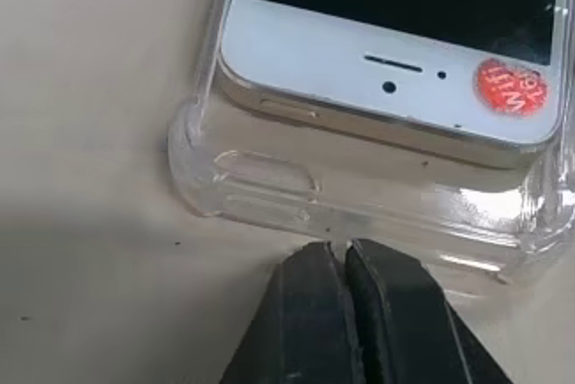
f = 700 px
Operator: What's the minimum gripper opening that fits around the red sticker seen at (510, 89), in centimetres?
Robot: 1.1 centimetres.
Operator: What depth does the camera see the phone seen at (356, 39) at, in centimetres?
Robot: 11.1 centimetres.
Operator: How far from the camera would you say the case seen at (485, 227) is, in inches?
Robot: 4.2 inches.
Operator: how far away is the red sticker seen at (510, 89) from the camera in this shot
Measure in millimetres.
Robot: 110 millimetres.
